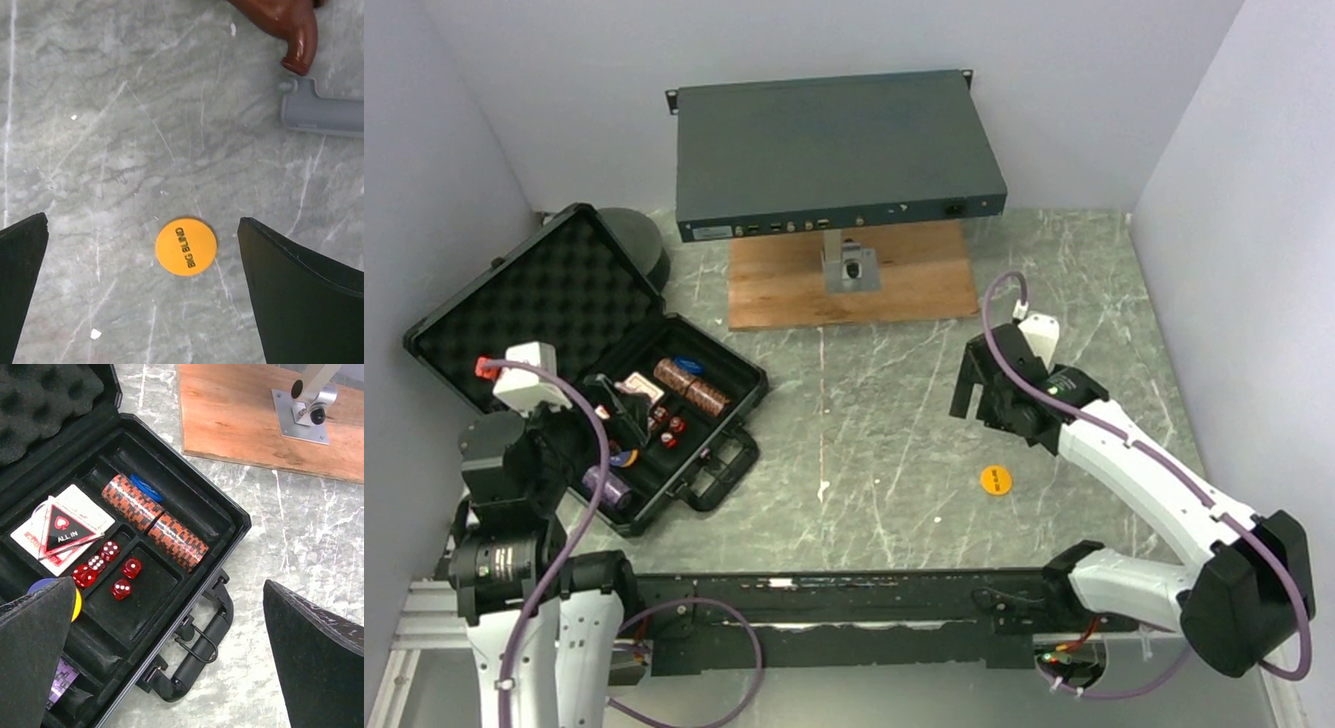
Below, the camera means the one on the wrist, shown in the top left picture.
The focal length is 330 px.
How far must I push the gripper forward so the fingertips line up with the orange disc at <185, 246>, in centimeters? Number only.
4.5
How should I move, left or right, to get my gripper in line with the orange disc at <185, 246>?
right
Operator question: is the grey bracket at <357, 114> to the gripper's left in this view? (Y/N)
N.
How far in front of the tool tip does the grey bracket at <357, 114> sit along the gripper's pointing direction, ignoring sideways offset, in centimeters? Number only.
10.6
